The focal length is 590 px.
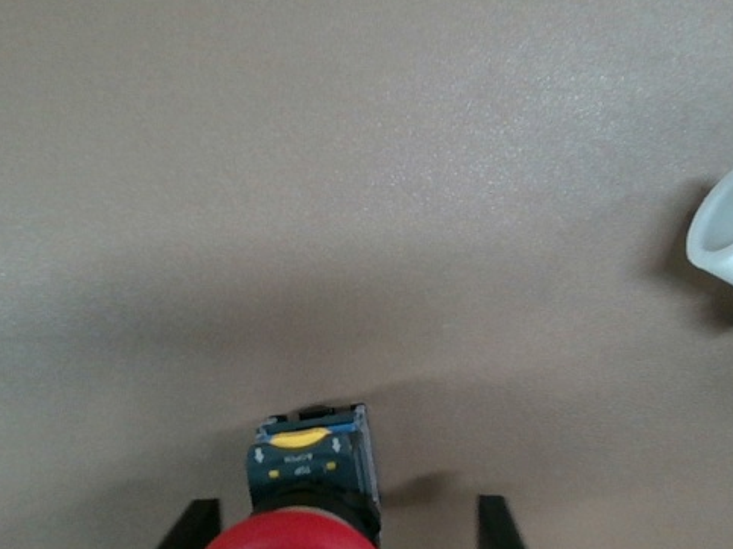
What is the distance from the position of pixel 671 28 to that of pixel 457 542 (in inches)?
6.82

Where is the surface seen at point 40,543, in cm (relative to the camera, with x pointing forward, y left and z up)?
(18.7, 10.5, -8.6)

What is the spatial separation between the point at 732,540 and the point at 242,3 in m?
0.23

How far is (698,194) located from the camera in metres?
0.18

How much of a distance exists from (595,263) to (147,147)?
0.459ft

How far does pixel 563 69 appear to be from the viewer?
176 mm

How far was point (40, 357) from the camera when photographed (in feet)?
0.60

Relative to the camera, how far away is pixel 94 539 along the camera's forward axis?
0.19m

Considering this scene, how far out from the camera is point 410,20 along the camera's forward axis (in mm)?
175

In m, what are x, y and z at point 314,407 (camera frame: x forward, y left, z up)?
(0.184, 0.016, -0.042)

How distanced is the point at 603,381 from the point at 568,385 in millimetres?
11

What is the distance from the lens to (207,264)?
180 mm

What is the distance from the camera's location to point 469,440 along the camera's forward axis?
184 mm

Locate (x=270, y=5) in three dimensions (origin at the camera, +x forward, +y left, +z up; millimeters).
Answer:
(174, 28, 78)

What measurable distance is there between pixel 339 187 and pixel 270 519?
10.1cm

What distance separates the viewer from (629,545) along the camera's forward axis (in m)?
0.19

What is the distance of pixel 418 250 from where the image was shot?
180 mm
